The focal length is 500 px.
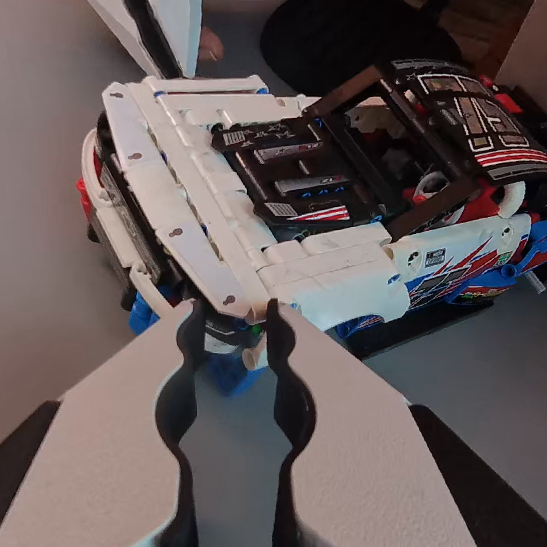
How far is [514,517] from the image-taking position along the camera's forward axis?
71mm

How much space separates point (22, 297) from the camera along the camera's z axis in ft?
0.558

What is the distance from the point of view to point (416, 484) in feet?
0.249

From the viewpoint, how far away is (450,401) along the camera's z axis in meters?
0.223

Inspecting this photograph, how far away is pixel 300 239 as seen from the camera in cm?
17.9

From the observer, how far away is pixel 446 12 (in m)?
2.710

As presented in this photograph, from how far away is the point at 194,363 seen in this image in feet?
0.404

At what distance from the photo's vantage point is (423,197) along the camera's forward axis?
0.678ft

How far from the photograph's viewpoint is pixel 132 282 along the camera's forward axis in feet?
0.569
